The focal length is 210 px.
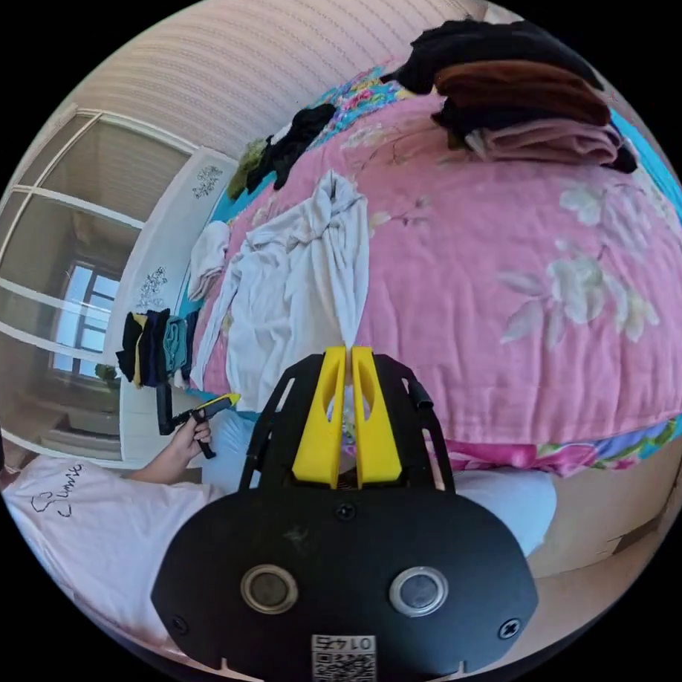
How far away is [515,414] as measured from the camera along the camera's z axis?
0.541ft

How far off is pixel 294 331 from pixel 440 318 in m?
0.26

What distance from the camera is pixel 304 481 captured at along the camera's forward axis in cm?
5.6

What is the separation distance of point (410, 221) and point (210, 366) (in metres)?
0.73

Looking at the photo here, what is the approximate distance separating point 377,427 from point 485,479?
0.25m

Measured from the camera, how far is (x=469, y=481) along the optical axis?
203 mm

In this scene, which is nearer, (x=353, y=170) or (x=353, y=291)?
(x=353, y=291)

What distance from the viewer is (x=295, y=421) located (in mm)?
74

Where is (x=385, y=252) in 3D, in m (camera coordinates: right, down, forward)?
(0.067, -0.135, 0.300)

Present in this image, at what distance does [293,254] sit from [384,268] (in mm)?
254

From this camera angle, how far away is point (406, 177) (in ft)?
1.01

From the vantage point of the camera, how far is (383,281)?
0.29 meters

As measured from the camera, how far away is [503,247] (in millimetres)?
195

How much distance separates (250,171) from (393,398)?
1341 millimetres

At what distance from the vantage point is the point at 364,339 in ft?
0.97

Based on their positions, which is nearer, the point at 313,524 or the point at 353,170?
the point at 313,524

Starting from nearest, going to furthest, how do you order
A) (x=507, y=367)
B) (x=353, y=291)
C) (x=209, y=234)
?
(x=507, y=367) < (x=353, y=291) < (x=209, y=234)

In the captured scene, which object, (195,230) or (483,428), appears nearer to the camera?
(483,428)

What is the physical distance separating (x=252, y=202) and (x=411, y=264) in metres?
0.89

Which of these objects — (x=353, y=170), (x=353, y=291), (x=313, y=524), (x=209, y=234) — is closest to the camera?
(x=313, y=524)

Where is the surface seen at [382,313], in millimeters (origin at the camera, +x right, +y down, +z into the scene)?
(58, -39, 284)

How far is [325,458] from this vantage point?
0.06 metres

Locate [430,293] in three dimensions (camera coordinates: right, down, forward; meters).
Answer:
(0.113, -0.061, 0.245)
